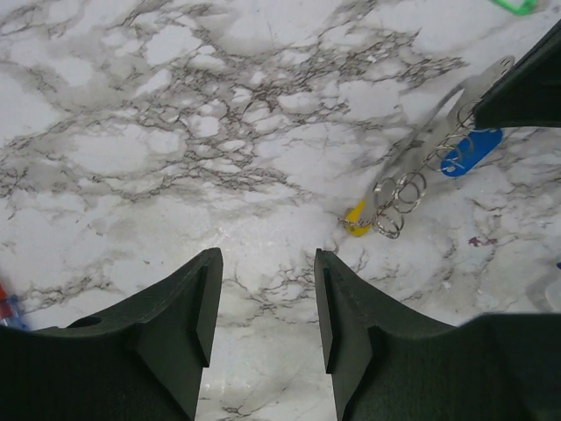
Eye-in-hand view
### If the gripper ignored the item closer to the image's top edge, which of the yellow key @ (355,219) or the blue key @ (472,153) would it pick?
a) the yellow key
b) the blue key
a

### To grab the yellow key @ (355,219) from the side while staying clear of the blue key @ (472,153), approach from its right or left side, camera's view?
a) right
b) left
b

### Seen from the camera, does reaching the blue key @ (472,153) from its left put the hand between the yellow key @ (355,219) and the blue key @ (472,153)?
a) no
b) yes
b

